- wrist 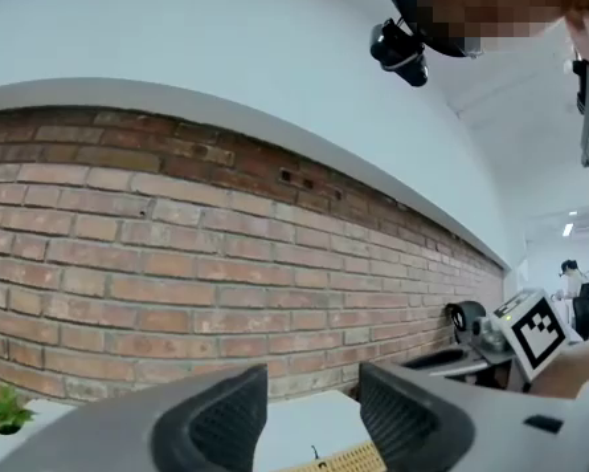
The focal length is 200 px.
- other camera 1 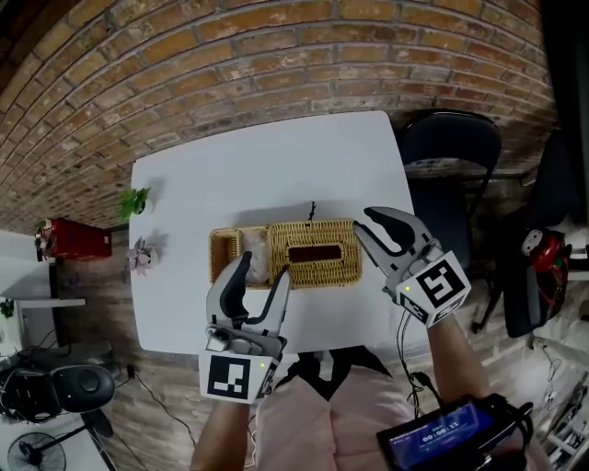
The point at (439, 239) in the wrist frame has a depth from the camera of 96.2 cm.
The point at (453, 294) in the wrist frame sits 93.8 cm from the camera.
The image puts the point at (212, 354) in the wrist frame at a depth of 38.1 cm.
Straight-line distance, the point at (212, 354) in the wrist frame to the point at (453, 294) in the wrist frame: 125.4 cm.
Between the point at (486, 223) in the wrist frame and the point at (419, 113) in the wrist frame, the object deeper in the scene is the point at (486, 223) in the wrist frame.
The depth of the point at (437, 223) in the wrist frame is 98.1 cm.
